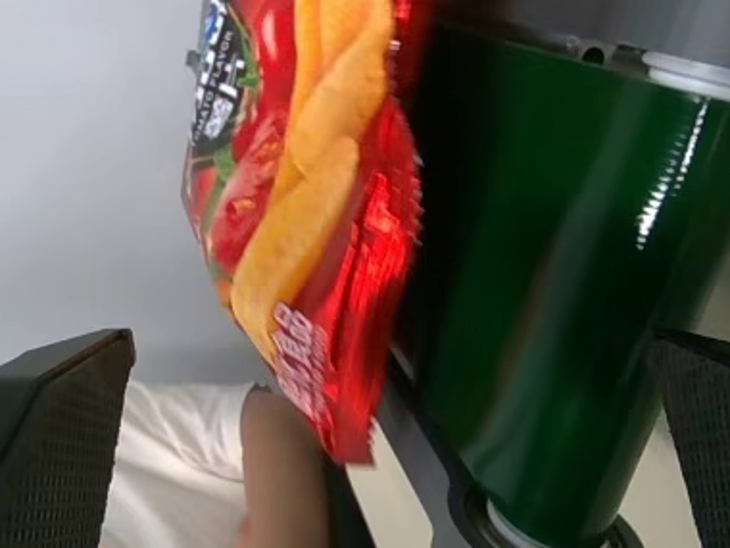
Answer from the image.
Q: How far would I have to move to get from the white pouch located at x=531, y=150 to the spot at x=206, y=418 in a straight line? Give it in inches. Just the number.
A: Not visible.
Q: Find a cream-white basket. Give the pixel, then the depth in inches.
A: Cream-white basket not found.
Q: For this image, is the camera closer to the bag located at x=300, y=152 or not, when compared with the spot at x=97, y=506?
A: No.
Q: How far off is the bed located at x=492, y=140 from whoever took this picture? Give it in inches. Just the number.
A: Bed not visible.
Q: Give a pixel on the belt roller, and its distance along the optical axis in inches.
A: x=571, y=287, 4.0 in
